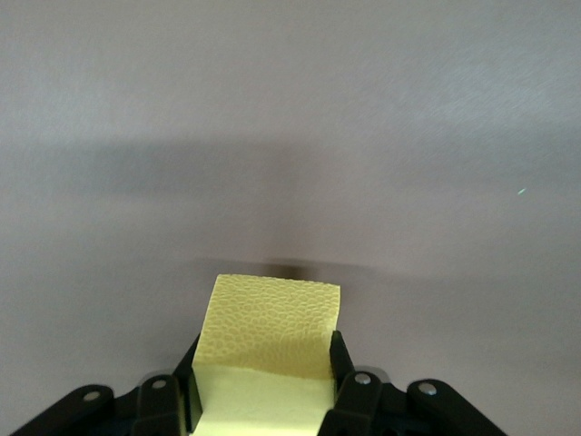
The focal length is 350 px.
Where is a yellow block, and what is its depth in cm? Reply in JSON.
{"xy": [260, 359], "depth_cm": 12.6}
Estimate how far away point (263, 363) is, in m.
0.124
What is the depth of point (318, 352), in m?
0.130
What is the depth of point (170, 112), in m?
0.195
